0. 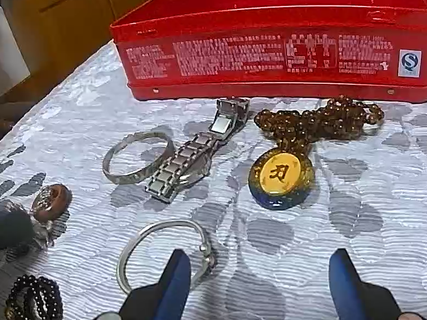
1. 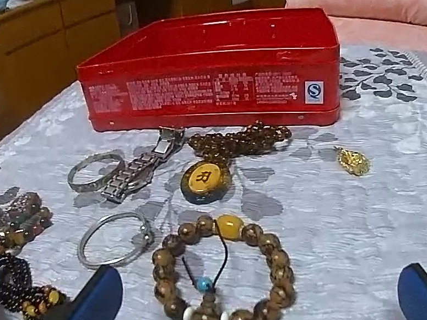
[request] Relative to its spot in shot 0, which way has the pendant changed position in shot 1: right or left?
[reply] left
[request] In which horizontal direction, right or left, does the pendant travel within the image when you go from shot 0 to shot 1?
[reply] left
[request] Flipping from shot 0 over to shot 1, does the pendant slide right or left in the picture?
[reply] left
